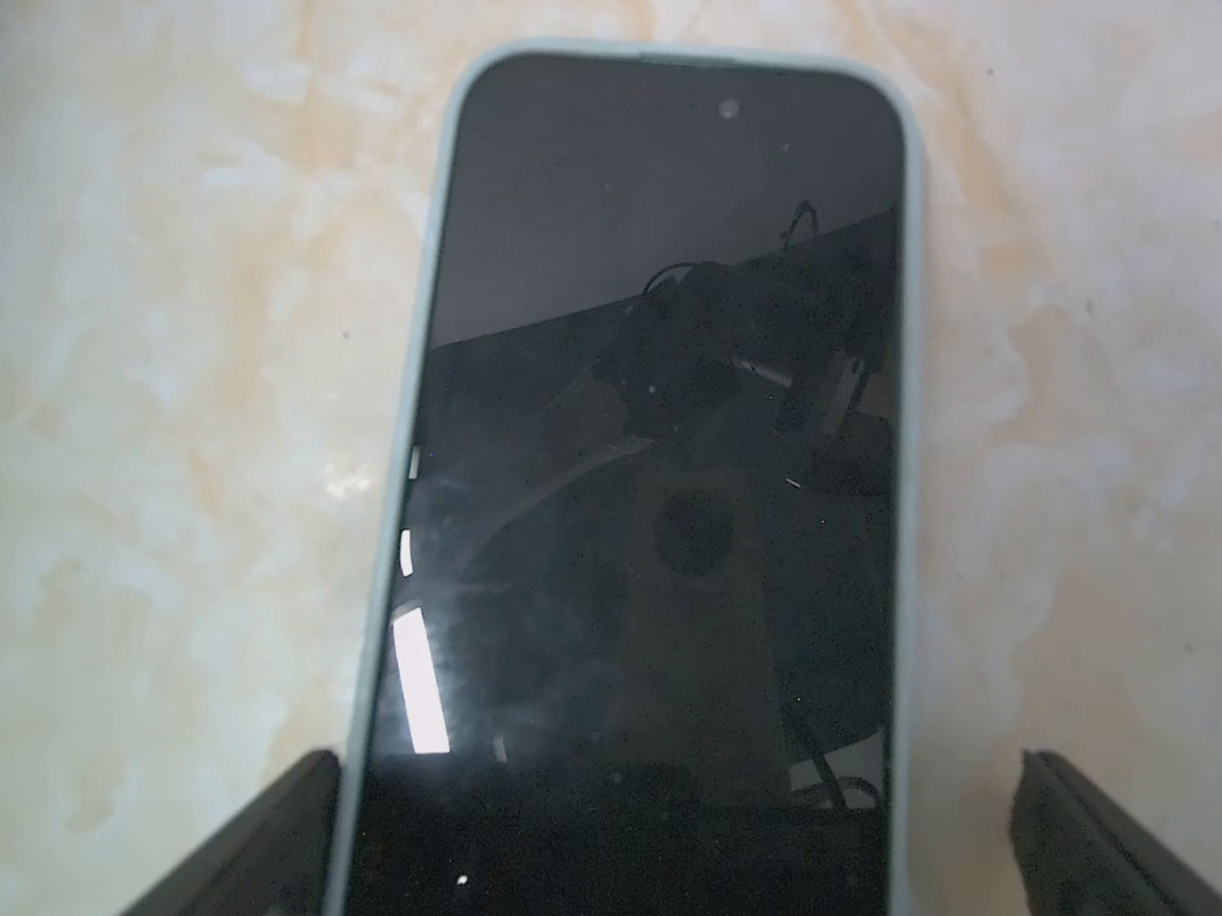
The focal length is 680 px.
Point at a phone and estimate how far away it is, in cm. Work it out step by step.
Pixel: (627, 757)
Endpoints: (389, 492), (913, 504)
Apparent size = sqrt((913 - 389)^2 + (504 - 492)^2) = 524 px
Physical size ≈ 7.5 cm
Depth = focal length * physical size / apparent size = 680 * 7.5 / 524 = 9.7 cm
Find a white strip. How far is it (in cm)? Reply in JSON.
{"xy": [409, 630], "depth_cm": 9.4}
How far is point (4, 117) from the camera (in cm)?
11.5
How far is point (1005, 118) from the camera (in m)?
0.117
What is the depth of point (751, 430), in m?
0.100
